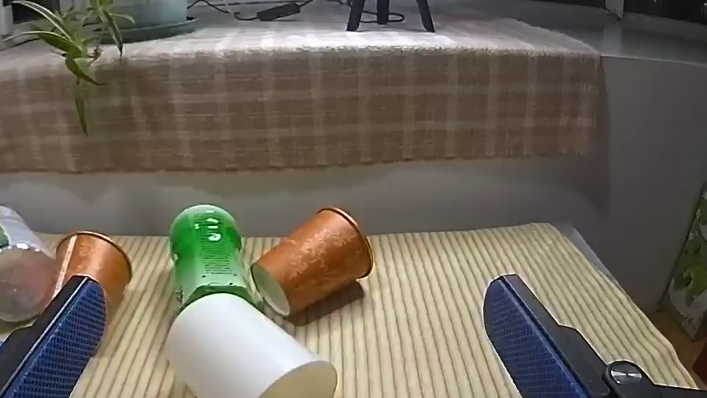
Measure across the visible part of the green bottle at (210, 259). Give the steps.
Physical span ≈ 6.0 cm
Edge pixels: (173, 264), (243, 255)
Span in the image = √((243 − 173)² + (264 − 255)²) = 71 px
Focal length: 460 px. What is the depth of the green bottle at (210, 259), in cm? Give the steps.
Distance = focal length × physical span ÷ span in the image = 460 × 6.0 ÷ 71 = 38.9 cm
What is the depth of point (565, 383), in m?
0.06
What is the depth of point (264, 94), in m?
0.47
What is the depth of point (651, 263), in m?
0.58
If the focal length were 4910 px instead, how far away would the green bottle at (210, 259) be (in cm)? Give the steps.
Distance = focal length × physical span ÷ span in the image = 4910 × 6.0 ÷ 71 = 414.9 cm
